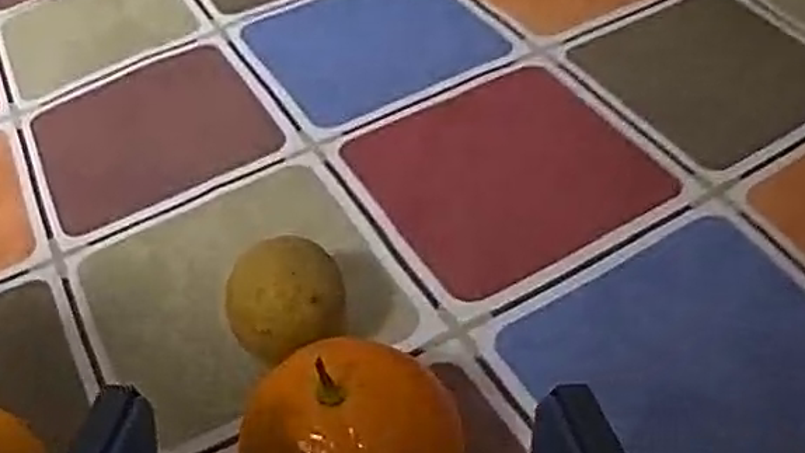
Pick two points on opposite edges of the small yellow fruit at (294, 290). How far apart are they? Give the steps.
Actual size: about 2.8 cm
Endpoints: (225, 324), (340, 269)
Size in pixels = sqrt((340 - 225)^2 + (324 - 269)^2) = 127 px
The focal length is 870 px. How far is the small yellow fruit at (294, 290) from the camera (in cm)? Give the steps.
Depth = focal length * actual size / size in pixels = 870 * 2.8 / 127 = 19.2 cm
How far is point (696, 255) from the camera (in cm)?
19.5
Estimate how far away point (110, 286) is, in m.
0.217
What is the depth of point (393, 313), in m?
0.197
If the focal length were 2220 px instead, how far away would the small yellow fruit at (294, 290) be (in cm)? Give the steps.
Depth = focal length * actual size / size in pixels = 2220 * 2.8 / 127 = 48.9 cm
